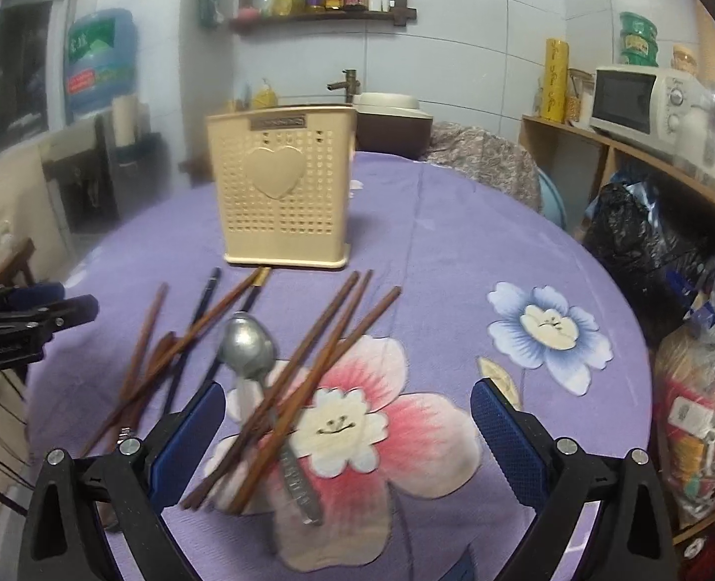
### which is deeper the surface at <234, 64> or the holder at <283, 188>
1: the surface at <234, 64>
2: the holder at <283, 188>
1: the surface at <234, 64>

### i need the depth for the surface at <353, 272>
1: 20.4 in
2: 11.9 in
2: 11.9 in

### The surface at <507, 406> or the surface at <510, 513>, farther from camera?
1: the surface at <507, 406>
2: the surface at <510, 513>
2: the surface at <510, 513>

